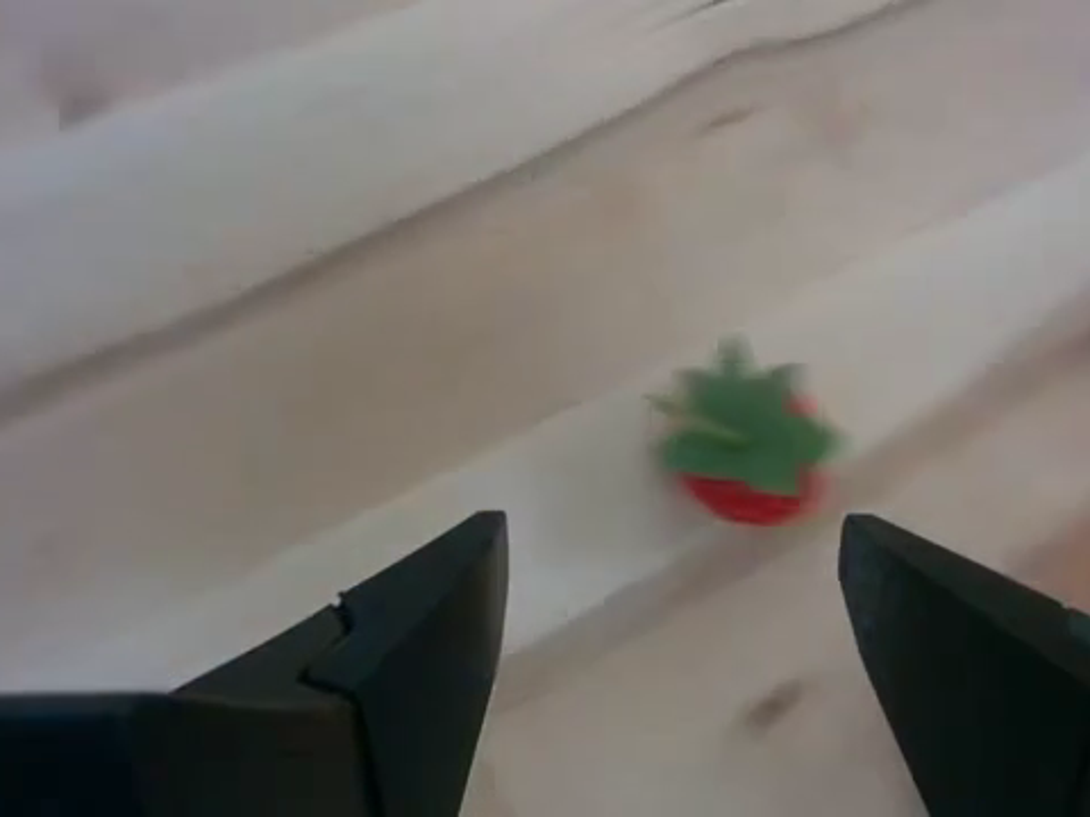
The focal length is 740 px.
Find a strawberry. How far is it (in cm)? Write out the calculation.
Location: (748, 445)
Opposite edges: (686, 492), (800, 394)
Apparent size = sqrt((800 - 686)**2 + (492 - 394)**2) = 150 px
True size ~ 3.2 cm
Distance = focal length * true size / apparent size = 740 * 3.2 / 150 = 15.8 cm
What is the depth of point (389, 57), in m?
0.147
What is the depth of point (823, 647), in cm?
19.0
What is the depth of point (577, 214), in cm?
16.1
